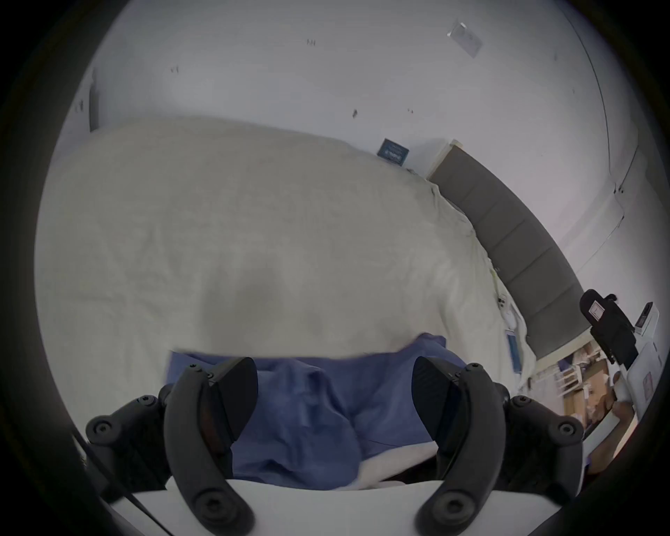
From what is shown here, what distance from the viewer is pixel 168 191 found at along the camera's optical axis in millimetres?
302

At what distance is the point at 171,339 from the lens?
0.186m

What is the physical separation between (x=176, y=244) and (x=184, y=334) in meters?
0.154

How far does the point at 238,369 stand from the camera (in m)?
0.085

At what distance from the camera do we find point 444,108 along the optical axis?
2.552ft

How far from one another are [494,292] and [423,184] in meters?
0.654

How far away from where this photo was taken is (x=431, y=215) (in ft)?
2.266

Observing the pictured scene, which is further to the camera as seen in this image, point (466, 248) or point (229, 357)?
point (466, 248)

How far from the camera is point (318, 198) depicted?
18.70 inches

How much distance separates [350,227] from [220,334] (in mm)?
347

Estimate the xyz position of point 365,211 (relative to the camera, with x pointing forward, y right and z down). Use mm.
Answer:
(524, 83, -158)

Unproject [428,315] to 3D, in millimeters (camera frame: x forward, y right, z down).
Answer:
(391, 201, 102)

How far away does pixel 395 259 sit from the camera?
45.1cm

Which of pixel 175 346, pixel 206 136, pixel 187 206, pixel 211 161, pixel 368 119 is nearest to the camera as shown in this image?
pixel 175 346

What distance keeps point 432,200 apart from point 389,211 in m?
0.394

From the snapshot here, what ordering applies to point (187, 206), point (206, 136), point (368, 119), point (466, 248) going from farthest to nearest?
point (368, 119) → point (466, 248) → point (206, 136) → point (187, 206)

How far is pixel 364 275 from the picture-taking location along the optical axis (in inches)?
15.08

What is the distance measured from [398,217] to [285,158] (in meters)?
0.400

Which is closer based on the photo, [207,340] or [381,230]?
[207,340]

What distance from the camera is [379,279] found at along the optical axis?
39.4 cm

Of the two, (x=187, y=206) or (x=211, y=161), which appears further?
(x=211, y=161)

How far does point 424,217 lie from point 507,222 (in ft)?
1.307

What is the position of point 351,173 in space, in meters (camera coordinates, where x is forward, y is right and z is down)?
(0.655, 0.057, -0.342)
